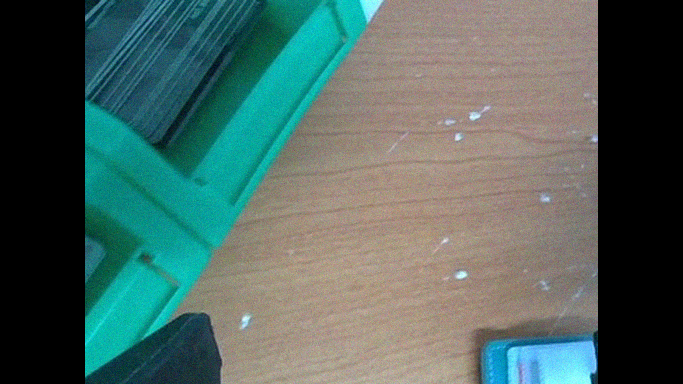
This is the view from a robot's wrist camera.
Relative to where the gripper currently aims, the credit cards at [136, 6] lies 110mm left and 30mm up.
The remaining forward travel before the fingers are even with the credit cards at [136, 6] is 154mm.
